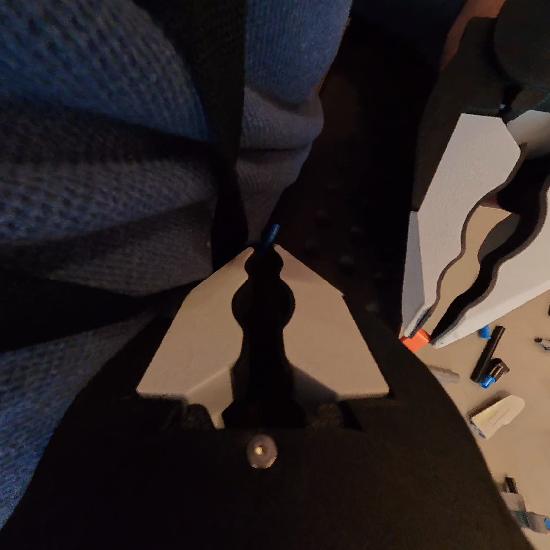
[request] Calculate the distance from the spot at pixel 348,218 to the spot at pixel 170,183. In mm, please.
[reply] about 128 mm
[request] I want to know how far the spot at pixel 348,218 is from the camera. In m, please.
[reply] about 0.168 m
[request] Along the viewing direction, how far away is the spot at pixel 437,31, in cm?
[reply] about 16.8 cm
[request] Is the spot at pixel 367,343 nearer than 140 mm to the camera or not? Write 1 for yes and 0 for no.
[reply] 1
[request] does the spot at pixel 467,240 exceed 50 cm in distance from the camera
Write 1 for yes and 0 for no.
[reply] 0
